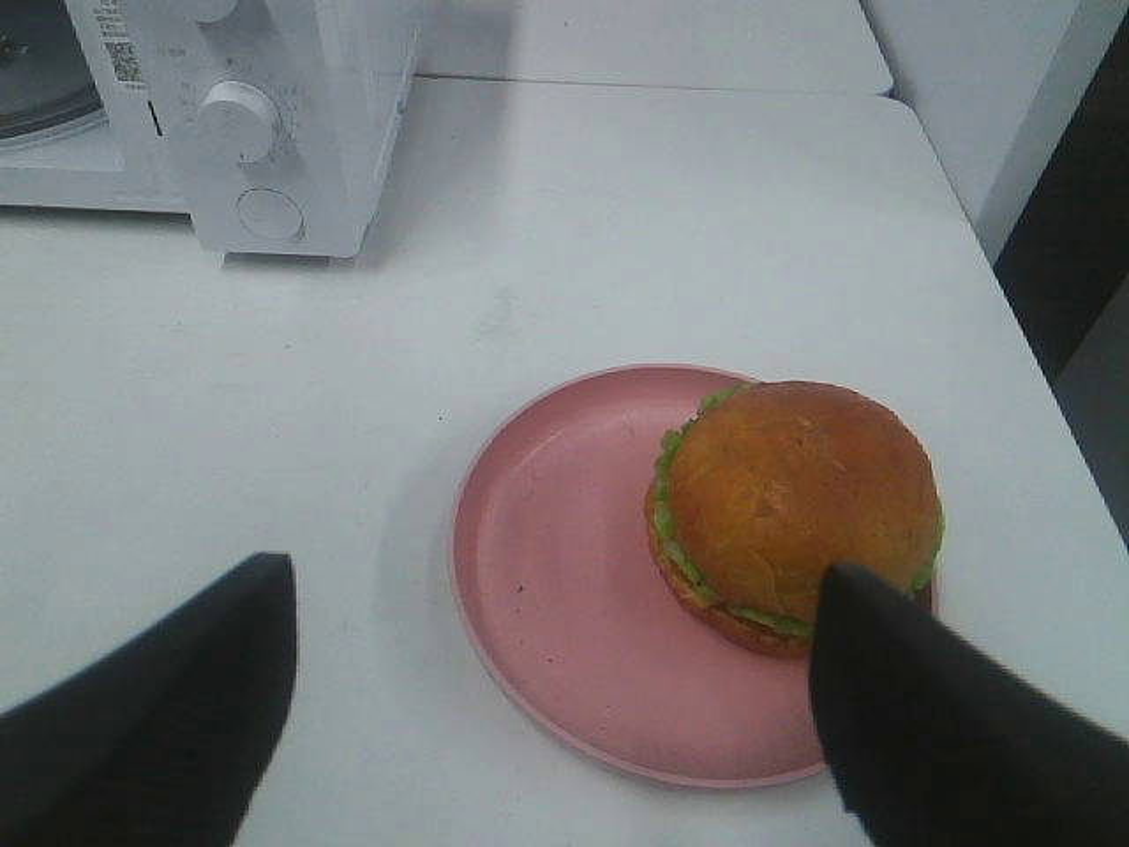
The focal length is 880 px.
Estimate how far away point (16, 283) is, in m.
0.52
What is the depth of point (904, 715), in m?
0.11
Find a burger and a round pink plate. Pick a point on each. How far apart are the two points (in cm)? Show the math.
Burger: at (794, 503), depth ≈ 31.0 cm
Round pink plate: at (549, 565), depth ≈ 38.9 cm
Offset across the image ≈ 9.5 cm
Depth offset = 38.9 − 31.0 = 7.9 cm
Distance = √(offset across the image² + depth offset²) = √(9.5² + 7.9²) = 12.4 cm
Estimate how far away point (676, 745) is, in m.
0.34
